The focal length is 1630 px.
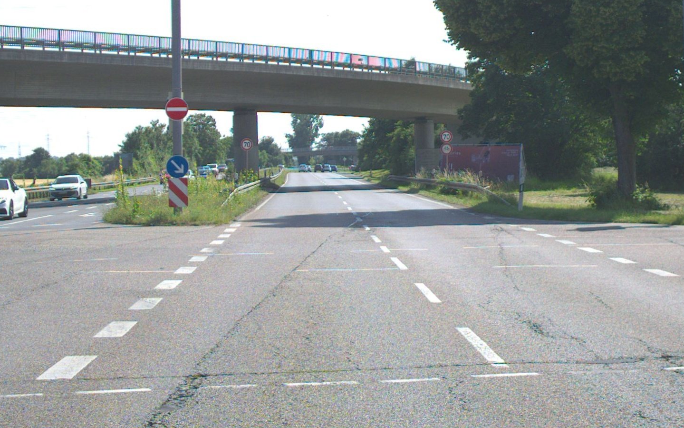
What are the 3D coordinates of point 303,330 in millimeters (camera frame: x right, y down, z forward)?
(-362, 1071, 15095)

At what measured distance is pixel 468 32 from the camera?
184ft

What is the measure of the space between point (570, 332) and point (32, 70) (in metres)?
64.2

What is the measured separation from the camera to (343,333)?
48.8 ft

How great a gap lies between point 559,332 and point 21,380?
5.50 meters

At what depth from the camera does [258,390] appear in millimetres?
11148

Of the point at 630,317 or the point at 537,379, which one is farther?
the point at 630,317

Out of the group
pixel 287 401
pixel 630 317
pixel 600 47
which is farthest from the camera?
pixel 600 47

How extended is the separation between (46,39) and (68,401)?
208 ft

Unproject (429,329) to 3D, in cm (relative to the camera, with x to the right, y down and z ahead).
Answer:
(82, 107, 1522)

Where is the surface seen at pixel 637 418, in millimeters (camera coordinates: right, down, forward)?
(1789, 1227, 9904)

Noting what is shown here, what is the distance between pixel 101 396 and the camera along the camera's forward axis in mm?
10776

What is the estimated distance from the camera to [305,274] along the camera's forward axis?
22.8 meters

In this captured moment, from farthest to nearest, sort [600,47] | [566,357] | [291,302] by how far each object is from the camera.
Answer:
[600,47] → [291,302] → [566,357]

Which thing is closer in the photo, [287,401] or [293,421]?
[293,421]

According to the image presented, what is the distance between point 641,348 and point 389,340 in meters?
2.17

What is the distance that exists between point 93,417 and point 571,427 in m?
2.87

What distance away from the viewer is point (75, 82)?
79.2 m

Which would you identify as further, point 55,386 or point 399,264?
point 399,264

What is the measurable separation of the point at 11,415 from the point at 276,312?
7273 millimetres

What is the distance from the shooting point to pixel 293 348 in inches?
532

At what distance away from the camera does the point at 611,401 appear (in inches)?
416

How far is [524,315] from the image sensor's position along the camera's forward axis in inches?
657
